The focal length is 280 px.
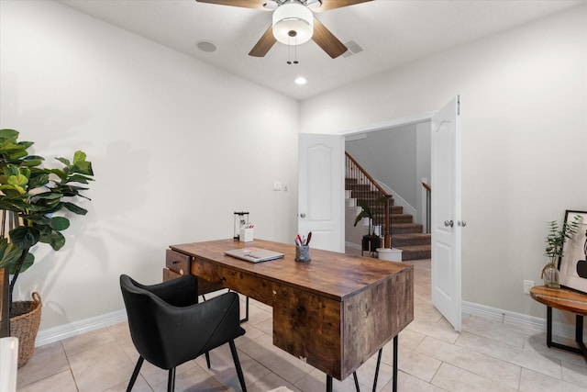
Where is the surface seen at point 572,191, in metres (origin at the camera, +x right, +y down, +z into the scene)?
(2.39, -0.04, 2.39)

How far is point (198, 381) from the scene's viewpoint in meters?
1.83

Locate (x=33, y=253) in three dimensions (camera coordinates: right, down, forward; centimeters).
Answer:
(-210, 47, 225)

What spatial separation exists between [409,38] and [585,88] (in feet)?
5.03

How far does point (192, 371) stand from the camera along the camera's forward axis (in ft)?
6.38

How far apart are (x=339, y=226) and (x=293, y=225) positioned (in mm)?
787

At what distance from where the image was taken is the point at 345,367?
1062 mm

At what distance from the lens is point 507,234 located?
270 centimetres

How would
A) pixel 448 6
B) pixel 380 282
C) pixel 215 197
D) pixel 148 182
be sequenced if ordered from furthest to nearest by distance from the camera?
pixel 215 197 → pixel 148 182 → pixel 448 6 → pixel 380 282

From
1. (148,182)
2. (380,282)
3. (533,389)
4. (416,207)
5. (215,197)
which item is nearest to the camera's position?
(380,282)

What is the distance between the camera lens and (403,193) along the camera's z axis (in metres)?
7.37

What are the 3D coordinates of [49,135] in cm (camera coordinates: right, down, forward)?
(-204, -51, 233)

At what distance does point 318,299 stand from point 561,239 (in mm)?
2407

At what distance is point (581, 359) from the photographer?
207cm

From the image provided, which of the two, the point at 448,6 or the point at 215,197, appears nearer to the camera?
the point at 448,6

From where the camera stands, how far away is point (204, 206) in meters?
3.36

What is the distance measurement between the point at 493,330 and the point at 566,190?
4.55 feet

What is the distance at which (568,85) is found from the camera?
2412 mm

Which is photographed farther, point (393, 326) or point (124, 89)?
point (124, 89)

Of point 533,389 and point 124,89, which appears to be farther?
point 124,89

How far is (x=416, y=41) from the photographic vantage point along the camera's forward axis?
114 inches

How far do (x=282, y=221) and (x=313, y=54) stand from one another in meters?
2.33

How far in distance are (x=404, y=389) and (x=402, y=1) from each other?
9.40ft
